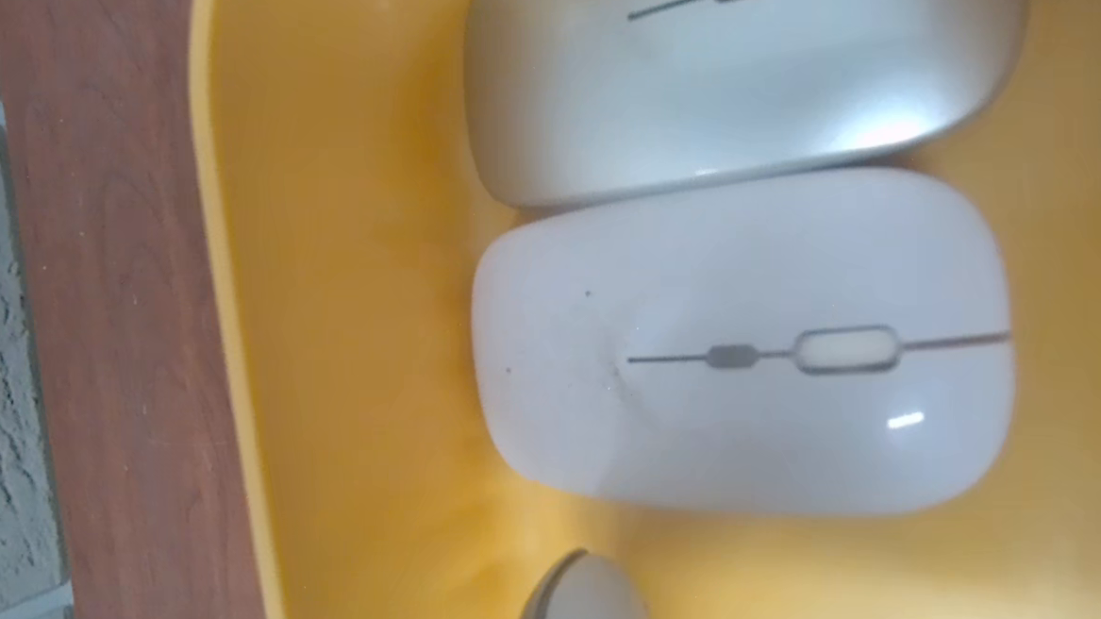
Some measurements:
Question: What's the grasp width for the white mouse at pixel <742, 348>? No need to be exact.
Answer: Approximately 6 cm.

Question: Give me the longest visible dimension of the white mouse at pixel <742, 348>. No need to be exact.
Answer: I make the white mouse at pixel <742, 348> about 11 cm.

Question: Camera-to-white mouse at pixel <742, 348> range? No need to be exact.
Answer: I'd estimate 11 cm.

